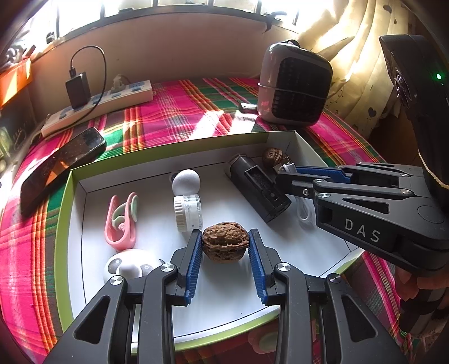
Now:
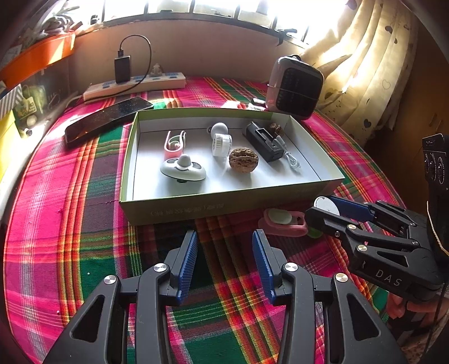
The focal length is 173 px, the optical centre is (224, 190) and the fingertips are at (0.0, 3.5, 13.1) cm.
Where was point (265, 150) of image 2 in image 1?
[261, 205]
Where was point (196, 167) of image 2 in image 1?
[145, 272]
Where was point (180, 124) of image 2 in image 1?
[134, 174]
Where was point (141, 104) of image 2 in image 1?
[91, 141]
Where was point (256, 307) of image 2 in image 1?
out of view
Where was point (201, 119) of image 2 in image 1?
[163, 162]
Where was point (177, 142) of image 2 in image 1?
[122, 220]
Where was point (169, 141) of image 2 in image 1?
[113, 217]
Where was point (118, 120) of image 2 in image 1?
[62, 175]
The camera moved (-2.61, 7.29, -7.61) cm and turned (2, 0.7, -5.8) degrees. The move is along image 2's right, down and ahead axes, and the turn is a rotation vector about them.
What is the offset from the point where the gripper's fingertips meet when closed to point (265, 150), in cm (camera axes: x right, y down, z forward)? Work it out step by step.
Match in image 1: (261, 205)
Lens distortion: small
Without the rotation = (261, 205) rotated by (-2, -0.7, 5.8) degrees = (257, 215)
Shift in y = 215 − 150 = 65 px
Pixels from centre = 215 − 190 = 25 px
Depth = (focal length × move down − pixels from centre × move ahead) ÷ shift = (173 × 7.29 − 25 × (-7.61)) ÷ 65 = (1261.17 − (-190.25)) ÷ 65 = 1451.42 ÷ 65 = 22.3 cm
Right of the camera ≈ 5.5 cm
Down from the camera ≈ -5.3 cm
Offset = (right, down, depth) − fingertips = (5.5, -5.3, 22.3) − (0.0, 3.5, 13.1) = (5.5, -8.8, 9.2) cm
Between the fingers? no
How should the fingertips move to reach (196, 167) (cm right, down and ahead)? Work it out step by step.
Match in image 1: (145, 272)
Lens distortion: too large to triangulate
Depth by eye ≈ 16.2 cm
Right of the camera = (x − centre x) × depth ÷ focal length = (196 − 224) × 16.2 ÷ 173 = -2.6 cm
Down from the camera = (y − centre y) × depth ÷ focal length = (167 − 190) × 16.2 ÷ 173 = -2.2 cm
Offset = (right, down, depth) − fingertips = (-2.6, -2.2, 16.2) − (0.0, 3.5, 13.1) = (-2.6, -5.7, 3.1) cm
Between the fingers? no
